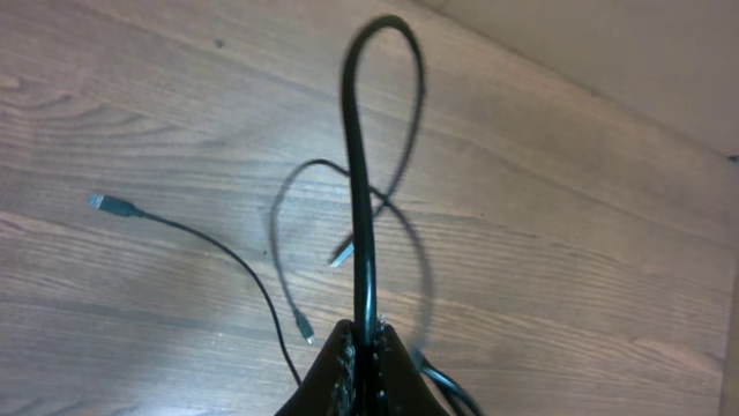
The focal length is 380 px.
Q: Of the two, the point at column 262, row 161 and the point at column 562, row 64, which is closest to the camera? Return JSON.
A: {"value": "point at column 262, row 161"}
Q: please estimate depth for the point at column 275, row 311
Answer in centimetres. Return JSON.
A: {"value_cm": 42.6}
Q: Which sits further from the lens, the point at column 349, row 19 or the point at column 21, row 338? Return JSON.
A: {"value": "point at column 349, row 19"}
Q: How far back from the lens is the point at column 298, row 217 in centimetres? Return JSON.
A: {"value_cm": 43.9}
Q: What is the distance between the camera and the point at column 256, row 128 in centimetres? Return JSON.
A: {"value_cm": 42.4}
